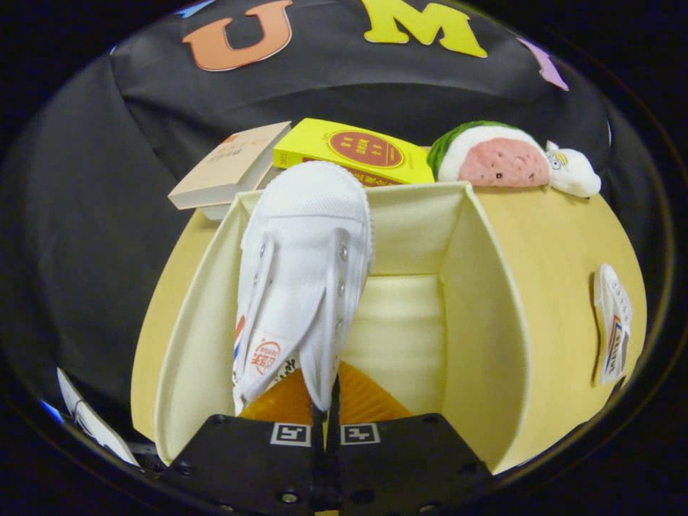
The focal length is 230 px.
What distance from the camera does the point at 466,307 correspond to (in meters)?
0.161

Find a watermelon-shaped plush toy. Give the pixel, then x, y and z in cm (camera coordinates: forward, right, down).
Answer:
[496,156], at (29.4, 26.6, -20.1)

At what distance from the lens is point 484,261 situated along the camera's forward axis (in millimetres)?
129

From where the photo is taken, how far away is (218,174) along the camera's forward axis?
0.293 m

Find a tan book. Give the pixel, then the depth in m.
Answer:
(227,165), 0.308 m

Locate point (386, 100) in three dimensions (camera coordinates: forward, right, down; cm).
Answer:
(46.8, 12.2, -48.3)

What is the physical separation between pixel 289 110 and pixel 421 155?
393 mm

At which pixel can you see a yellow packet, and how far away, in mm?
(352, 152), 327 mm

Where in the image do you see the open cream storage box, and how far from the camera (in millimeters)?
(489, 315), 118 millimeters

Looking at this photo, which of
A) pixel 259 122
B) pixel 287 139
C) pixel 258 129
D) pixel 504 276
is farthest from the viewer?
pixel 259 122

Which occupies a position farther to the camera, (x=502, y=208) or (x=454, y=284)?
(x=502, y=208)

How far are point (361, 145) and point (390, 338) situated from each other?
338mm

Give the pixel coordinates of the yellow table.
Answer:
(567,236)

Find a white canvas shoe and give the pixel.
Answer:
(302, 273)

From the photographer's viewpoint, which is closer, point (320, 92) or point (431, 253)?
point (431, 253)

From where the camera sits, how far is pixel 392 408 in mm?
82

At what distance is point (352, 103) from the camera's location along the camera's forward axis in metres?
0.481

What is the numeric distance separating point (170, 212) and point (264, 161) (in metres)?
0.555

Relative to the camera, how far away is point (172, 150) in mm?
514

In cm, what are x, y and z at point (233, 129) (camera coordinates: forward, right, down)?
(51.4, -31.2, -43.5)

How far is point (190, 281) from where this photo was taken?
0.305 m

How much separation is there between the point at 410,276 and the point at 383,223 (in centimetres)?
10.9

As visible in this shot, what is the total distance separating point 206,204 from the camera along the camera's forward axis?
29.3 centimetres
